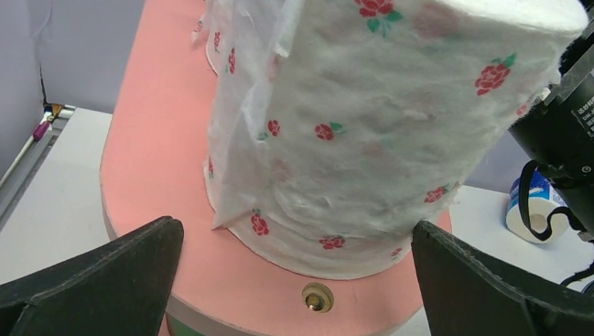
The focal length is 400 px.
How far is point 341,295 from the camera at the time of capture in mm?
158

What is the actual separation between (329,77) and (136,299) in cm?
8.2

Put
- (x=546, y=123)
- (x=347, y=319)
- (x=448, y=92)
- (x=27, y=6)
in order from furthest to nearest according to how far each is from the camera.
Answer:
1. (x=27, y=6)
2. (x=546, y=123)
3. (x=347, y=319)
4. (x=448, y=92)

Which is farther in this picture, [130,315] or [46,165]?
[46,165]

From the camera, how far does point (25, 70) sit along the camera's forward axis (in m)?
0.619

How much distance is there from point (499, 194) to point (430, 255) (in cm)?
84.8

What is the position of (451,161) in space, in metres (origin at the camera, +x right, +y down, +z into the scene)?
(0.045, -0.002, 0.113)

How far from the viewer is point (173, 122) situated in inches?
7.89

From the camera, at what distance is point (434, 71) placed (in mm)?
92

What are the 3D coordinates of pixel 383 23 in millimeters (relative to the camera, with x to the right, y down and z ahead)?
(19, -31, 87)

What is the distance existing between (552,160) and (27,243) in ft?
1.902

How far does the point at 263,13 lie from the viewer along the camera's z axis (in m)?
0.108

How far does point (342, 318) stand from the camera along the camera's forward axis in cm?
15.1

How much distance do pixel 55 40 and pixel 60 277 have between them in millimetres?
669

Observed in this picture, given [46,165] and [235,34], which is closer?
[235,34]

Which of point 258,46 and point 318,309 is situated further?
point 318,309

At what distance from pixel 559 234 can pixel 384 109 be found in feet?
2.703

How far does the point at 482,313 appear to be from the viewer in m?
0.087

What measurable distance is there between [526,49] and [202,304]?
0.125 meters

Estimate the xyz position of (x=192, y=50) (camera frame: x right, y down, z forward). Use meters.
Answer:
(-0.065, -0.073, 0.252)

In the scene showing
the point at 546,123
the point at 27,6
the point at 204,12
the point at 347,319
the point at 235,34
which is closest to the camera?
the point at 235,34

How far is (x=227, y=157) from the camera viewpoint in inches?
5.58

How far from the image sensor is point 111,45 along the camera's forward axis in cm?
63.8
